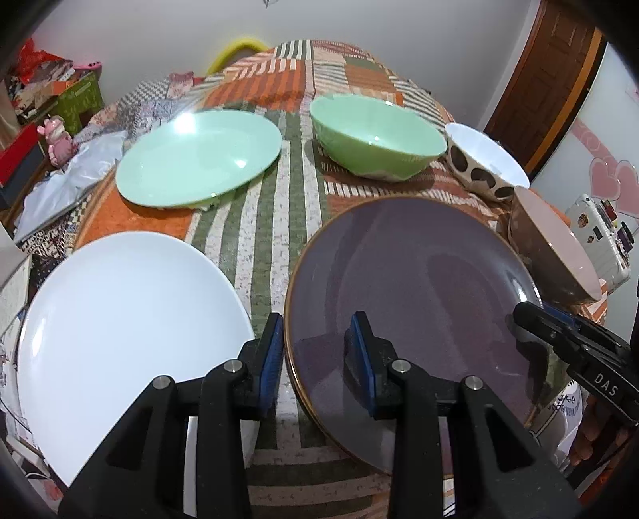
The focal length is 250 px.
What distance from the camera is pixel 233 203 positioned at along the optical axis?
186 millimetres

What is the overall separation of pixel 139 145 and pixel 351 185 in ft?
0.824

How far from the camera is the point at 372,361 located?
79mm

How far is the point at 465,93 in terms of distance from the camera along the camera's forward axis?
1.482m

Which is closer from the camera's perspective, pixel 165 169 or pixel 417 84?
pixel 165 169

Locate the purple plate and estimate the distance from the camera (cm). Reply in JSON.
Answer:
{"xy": [419, 280], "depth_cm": 14.9}

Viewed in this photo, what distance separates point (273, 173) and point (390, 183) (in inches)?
4.37

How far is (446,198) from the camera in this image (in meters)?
0.216

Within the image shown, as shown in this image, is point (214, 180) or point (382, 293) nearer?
point (382, 293)

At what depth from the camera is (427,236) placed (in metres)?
0.164

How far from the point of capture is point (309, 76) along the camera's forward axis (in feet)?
1.330

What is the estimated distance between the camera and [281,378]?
117mm

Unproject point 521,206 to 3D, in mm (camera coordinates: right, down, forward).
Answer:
(179, -46, 160)

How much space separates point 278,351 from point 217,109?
13.39 inches

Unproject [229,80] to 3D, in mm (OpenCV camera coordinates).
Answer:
(-202, -394, 414)

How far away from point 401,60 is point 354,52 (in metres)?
1.117

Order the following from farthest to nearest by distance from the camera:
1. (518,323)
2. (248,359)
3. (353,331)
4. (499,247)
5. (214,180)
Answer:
(214,180)
(499,247)
(518,323)
(353,331)
(248,359)

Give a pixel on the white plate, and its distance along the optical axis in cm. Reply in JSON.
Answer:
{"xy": [128, 319], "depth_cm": 11.9}

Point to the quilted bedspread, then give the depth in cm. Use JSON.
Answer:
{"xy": [272, 224], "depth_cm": 17.5}

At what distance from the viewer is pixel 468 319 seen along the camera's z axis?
5.39 inches
